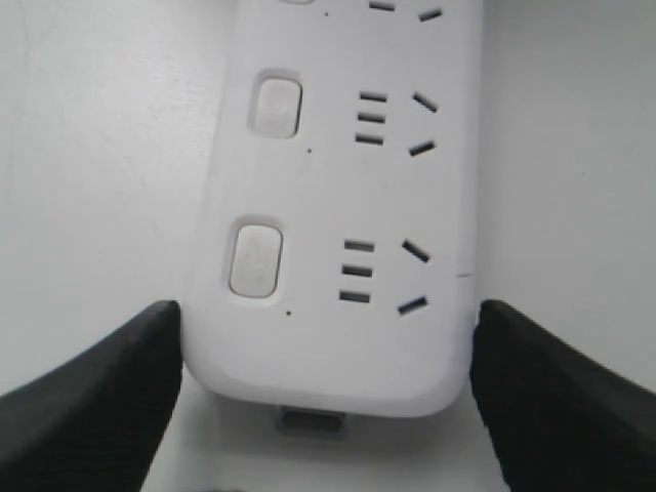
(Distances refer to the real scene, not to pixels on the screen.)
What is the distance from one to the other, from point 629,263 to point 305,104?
0.377ft

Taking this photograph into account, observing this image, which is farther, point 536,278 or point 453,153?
point 536,278

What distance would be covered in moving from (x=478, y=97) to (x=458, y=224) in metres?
0.039

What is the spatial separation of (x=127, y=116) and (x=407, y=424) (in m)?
0.129

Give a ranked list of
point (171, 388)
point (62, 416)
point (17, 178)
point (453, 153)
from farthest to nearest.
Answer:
point (17, 178) → point (453, 153) → point (171, 388) → point (62, 416)

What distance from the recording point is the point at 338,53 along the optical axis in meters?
0.143

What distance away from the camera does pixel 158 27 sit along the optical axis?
0.176 metres

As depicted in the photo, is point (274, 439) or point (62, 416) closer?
point (62, 416)

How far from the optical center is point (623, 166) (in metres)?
0.173

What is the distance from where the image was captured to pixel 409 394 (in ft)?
0.381

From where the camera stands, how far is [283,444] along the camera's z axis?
14.0cm

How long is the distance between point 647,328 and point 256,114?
135 millimetres

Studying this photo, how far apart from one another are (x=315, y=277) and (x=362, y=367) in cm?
2.4

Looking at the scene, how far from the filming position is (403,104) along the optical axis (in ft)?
0.458

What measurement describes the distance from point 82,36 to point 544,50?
162mm

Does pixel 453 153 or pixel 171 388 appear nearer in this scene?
pixel 171 388

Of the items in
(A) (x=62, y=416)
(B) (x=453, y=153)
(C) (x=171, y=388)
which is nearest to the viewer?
(A) (x=62, y=416)

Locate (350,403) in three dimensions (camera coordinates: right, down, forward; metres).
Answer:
(0.005, 0.041, 0.115)

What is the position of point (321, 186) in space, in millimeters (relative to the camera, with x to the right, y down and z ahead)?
(-1, -10, 131)

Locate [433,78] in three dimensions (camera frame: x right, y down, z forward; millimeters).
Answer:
(30, -41, 143)

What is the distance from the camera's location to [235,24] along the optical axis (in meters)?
0.149

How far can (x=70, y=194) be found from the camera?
0.157m

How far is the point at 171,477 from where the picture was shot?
13.6cm
